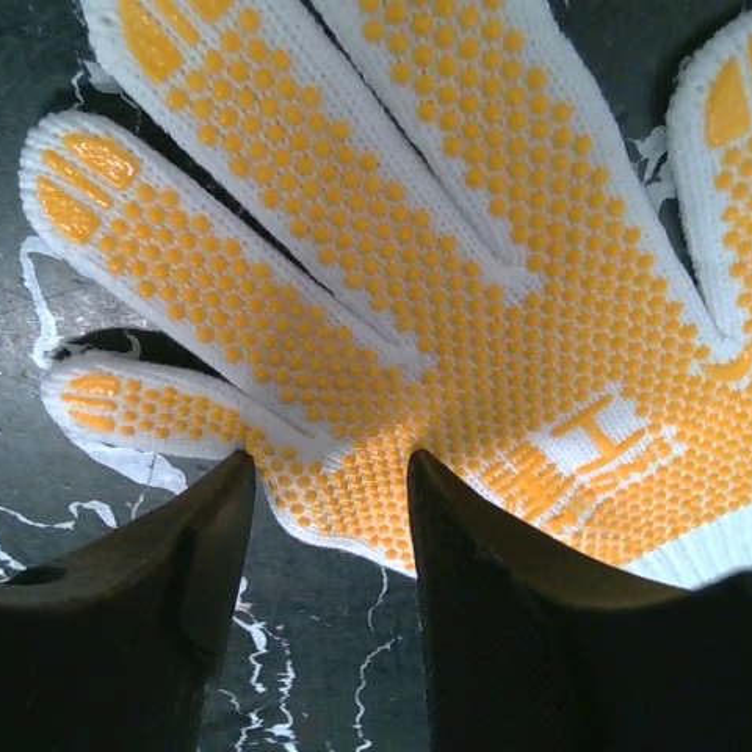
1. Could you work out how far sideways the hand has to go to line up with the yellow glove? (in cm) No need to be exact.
3 centimeters to the right.
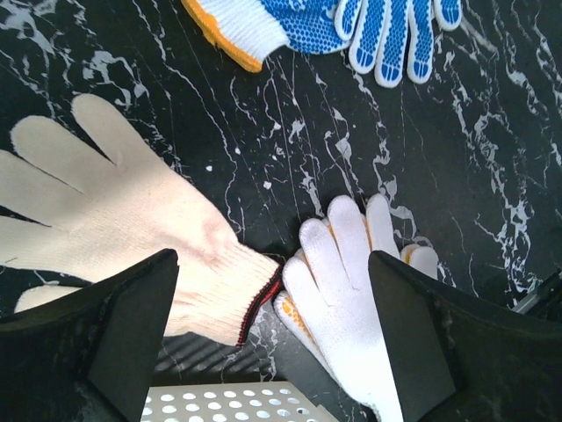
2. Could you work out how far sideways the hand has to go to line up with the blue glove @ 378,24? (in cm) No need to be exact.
9 centimeters to the right.
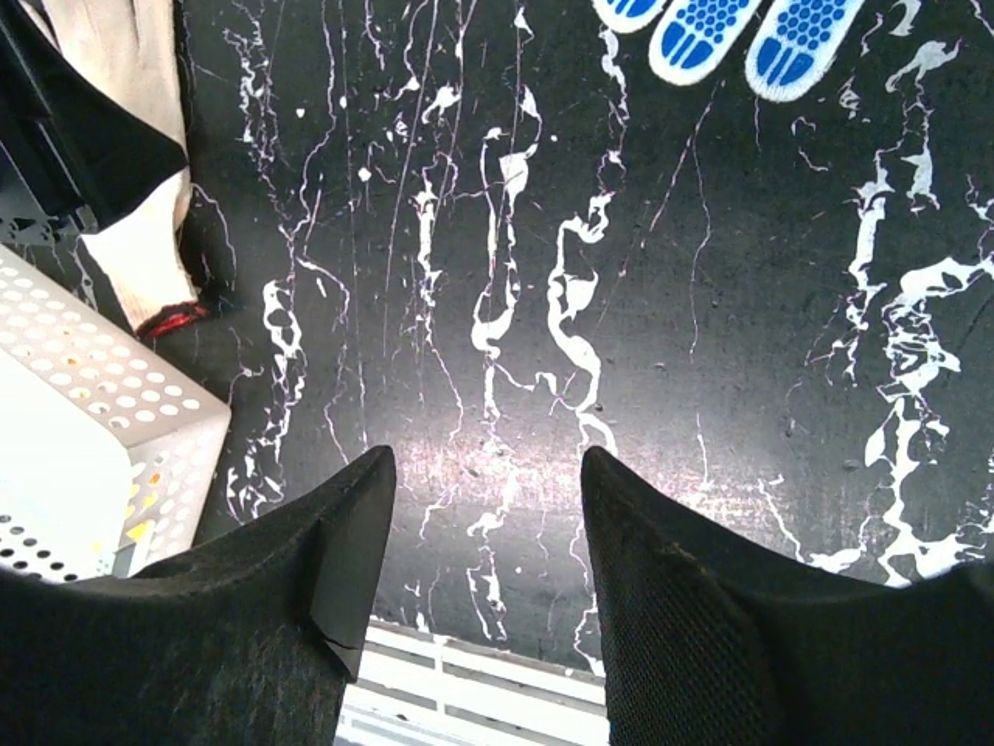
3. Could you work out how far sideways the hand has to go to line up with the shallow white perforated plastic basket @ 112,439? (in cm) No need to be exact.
19 centimeters to the left.
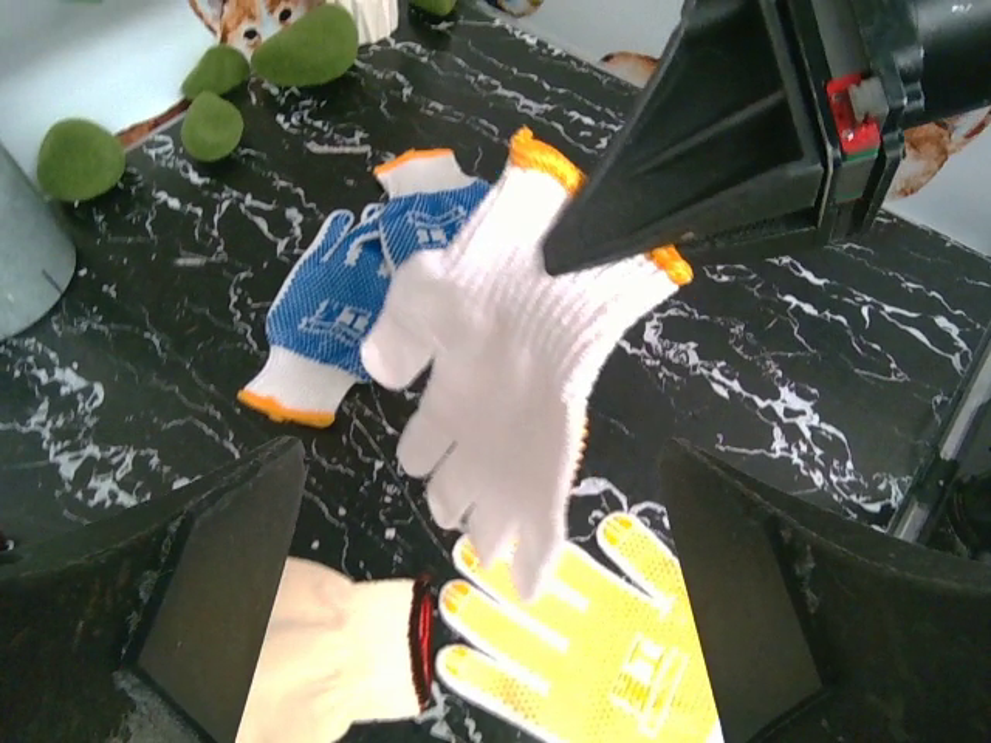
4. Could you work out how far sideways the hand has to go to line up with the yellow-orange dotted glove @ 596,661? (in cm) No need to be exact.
7 centimeters to the right.
